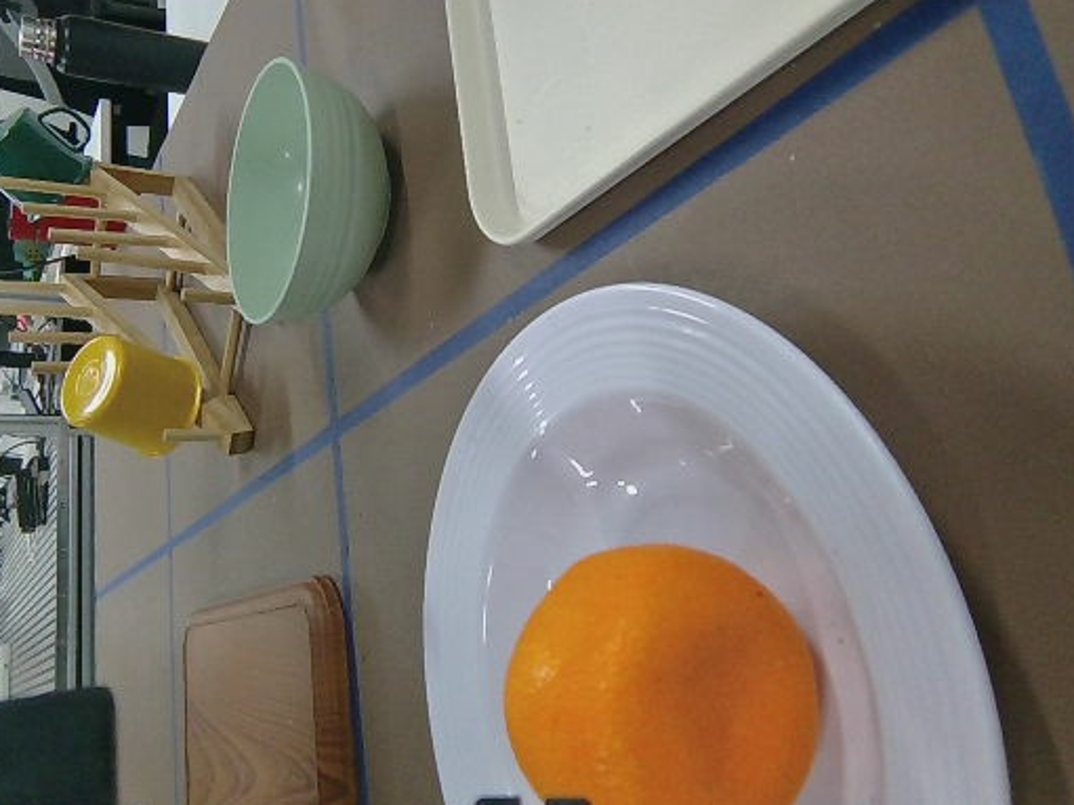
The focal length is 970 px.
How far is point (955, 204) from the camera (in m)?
0.219
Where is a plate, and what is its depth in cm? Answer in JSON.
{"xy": [646, 413], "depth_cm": 26.6}
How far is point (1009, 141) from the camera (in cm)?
20.9
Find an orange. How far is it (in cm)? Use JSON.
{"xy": [661, 686], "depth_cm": 21.7}
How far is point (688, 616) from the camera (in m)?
0.226
